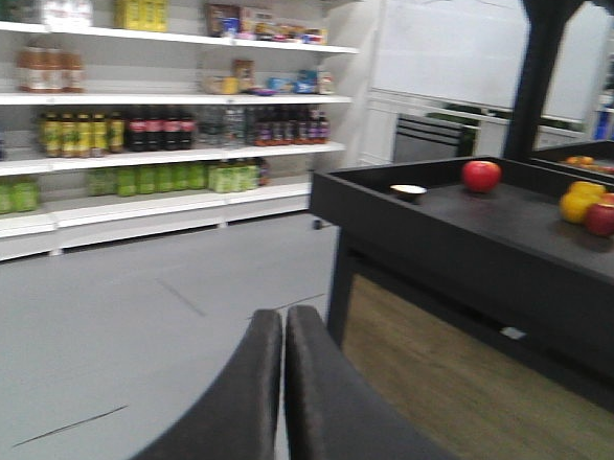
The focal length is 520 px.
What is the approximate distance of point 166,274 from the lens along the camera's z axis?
236.5 centimetres

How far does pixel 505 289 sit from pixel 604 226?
17.26 inches

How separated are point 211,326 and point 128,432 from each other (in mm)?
595

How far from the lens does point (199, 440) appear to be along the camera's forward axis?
68mm

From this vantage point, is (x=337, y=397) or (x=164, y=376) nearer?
(x=337, y=397)

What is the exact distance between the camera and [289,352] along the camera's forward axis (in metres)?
0.10

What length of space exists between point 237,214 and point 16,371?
1.62 m

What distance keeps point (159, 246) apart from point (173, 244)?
7.1 cm

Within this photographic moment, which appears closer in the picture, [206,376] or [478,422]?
[478,422]

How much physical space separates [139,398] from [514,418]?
1.06 meters

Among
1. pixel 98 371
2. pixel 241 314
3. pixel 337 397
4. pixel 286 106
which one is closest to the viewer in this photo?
pixel 337 397

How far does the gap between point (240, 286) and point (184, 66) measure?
1445 mm

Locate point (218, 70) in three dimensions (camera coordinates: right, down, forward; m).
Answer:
(-0.545, -0.977, 3.124)

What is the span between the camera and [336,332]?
1332 millimetres

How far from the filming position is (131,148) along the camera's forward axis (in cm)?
271.4

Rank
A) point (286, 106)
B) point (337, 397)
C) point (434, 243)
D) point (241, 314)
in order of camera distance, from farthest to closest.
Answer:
point (286, 106) → point (241, 314) → point (434, 243) → point (337, 397)

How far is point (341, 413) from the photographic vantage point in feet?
0.25

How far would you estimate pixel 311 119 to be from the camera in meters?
3.34

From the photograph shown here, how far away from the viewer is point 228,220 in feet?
9.93

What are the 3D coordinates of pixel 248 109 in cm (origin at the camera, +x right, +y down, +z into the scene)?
(-36.2, -74.4, 315.2)

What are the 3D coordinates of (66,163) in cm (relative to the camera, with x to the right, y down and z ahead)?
(-114.0, -31.5, 240.8)

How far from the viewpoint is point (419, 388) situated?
1.14 metres

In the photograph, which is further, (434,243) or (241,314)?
(241,314)
